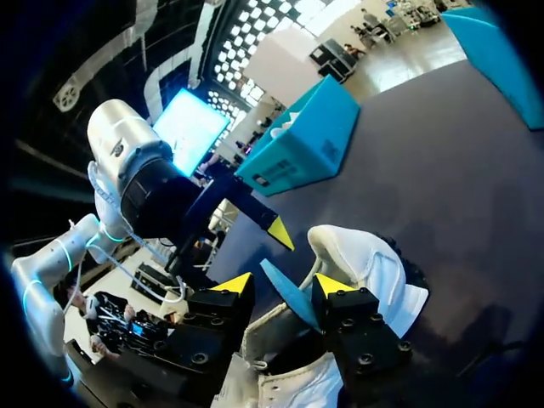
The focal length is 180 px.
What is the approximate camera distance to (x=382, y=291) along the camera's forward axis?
0.316 feet

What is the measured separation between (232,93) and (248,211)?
7044 millimetres

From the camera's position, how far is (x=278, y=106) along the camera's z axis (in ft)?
18.36

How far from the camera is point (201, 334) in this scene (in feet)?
0.19

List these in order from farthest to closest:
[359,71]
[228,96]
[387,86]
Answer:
[228,96] → [359,71] → [387,86]

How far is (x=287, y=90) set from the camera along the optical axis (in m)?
4.74

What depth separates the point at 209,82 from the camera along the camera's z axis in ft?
16.55

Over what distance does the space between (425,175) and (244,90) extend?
681.5 cm

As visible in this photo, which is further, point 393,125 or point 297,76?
point 297,76

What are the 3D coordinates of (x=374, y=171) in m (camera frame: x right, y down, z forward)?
(0.156, -0.065, 0.276)

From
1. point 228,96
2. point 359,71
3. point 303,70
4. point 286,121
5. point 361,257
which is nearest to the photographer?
point 361,257

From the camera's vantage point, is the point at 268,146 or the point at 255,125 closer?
the point at 268,146

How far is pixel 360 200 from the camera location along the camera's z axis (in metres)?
0.27

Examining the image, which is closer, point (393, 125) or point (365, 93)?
point (393, 125)

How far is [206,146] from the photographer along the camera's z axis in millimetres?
1454

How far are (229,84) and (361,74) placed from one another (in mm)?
4538

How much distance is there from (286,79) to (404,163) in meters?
5.71

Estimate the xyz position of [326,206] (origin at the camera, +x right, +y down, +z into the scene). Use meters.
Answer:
(0.082, -0.006, 0.334)

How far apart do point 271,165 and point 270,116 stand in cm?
632.7

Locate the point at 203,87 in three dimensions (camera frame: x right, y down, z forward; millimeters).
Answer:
(-3034, -4579, 5128)

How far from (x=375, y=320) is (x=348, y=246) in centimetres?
5.1

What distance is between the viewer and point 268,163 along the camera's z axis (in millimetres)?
441

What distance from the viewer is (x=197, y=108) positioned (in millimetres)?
1299
